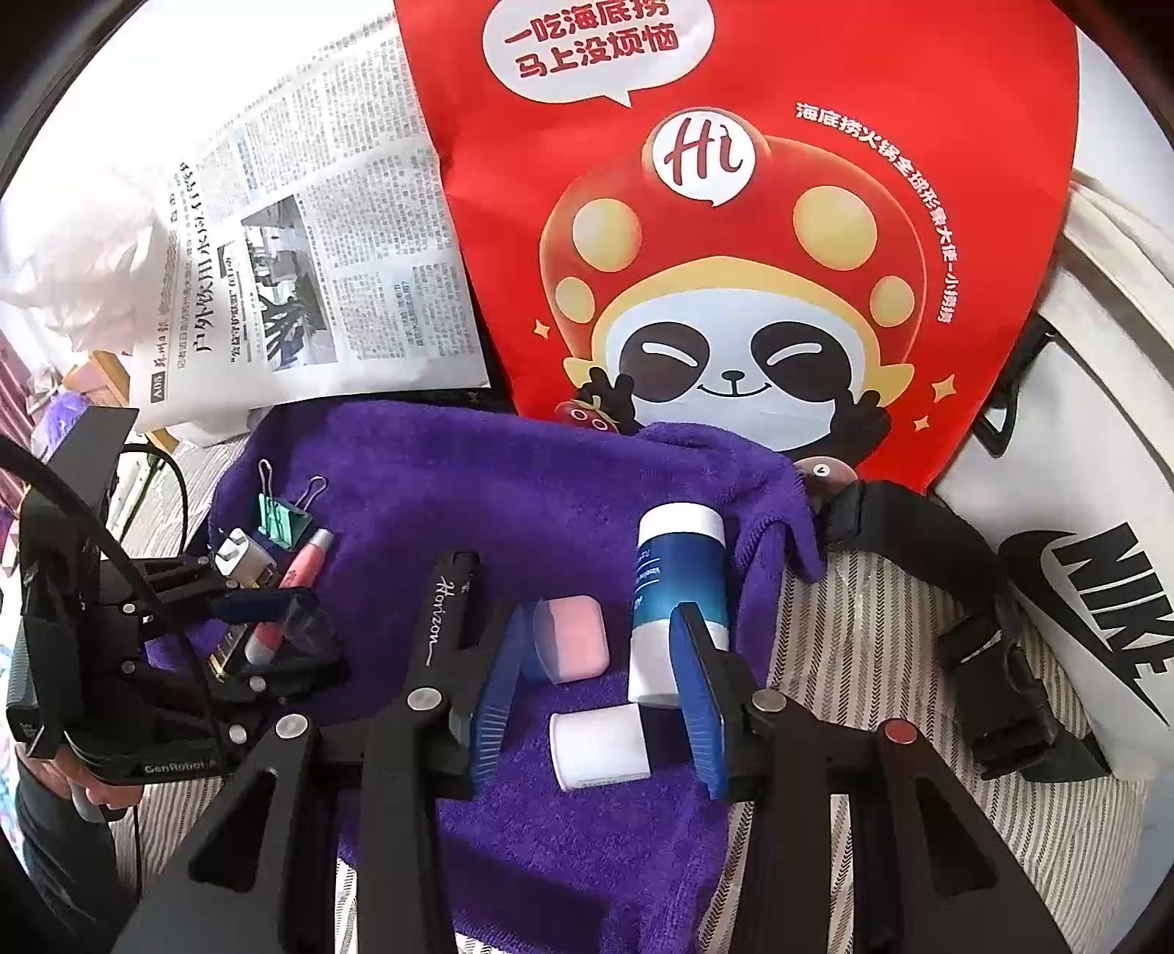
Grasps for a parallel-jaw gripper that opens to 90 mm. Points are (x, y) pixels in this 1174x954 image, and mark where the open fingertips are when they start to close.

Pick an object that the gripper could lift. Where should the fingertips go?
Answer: [[267, 550], [294, 471]]

